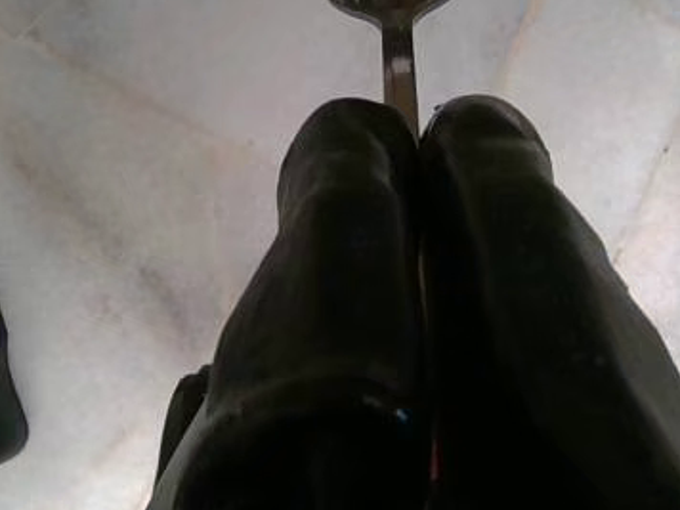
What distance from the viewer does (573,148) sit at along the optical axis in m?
0.597

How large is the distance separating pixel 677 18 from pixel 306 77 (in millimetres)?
288

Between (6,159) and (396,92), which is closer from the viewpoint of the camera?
(396,92)

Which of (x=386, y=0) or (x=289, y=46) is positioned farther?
(x=289, y=46)

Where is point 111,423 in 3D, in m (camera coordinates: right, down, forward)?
(-0.187, 0.137, 0.615)

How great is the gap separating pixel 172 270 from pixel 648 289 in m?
0.377

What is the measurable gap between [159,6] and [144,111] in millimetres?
82

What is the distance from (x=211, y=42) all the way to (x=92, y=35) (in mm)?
94

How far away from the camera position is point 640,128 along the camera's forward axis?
596 mm

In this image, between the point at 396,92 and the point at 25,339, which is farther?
the point at 25,339

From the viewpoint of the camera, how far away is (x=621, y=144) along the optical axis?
597 millimetres

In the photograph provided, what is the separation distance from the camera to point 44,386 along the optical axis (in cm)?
61.3

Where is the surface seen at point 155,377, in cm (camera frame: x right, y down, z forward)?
(-15.0, 9.9, 61.0)

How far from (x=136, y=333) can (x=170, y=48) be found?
0.227 m

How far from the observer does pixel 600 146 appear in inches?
23.50

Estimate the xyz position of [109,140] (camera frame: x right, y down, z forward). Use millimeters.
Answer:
(-183, -90, 588)

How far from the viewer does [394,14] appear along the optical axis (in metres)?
0.119

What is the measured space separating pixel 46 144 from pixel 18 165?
0.095 ft

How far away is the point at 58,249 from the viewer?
0.599 m

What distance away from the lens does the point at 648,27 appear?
0.585 m

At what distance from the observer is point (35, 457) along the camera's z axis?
62.0 cm
